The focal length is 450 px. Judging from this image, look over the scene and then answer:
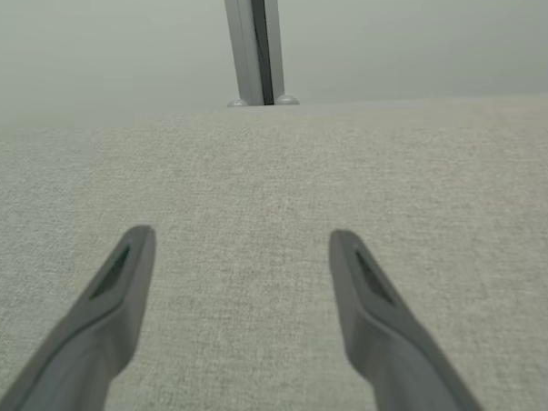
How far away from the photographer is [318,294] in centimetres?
19.7

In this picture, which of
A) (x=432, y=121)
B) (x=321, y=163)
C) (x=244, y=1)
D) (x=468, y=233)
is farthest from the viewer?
(x=244, y=1)

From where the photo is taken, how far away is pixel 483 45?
0.601 m

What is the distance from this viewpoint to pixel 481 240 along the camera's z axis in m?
0.215

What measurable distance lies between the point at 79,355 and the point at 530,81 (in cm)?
69.4

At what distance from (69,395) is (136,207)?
0.682ft

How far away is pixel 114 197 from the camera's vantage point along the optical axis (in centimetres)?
27.7

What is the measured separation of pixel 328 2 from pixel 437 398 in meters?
0.608

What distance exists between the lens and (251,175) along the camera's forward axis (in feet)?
0.927

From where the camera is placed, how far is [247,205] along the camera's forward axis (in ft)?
0.833

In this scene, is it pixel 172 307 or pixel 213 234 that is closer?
pixel 172 307

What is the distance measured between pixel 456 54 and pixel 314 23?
7.67 inches

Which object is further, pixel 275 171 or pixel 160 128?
pixel 160 128

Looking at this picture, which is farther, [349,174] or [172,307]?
[349,174]

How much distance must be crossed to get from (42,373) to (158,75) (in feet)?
2.179

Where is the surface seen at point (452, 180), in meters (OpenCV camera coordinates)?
(0.101, -0.014, 0.258)

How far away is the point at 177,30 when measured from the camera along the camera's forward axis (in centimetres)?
63.4

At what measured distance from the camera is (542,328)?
0.174 m

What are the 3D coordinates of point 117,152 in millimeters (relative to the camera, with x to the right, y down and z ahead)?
(-119, -41, 333)

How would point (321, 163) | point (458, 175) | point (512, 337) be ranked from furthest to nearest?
1. point (321, 163)
2. point (458, 175)
3. point (512, 337)

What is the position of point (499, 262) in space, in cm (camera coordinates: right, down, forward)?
(10.1, 2.5, 20.3)

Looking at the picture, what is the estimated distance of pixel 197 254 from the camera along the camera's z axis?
225mm

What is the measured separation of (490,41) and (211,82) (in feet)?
1.267
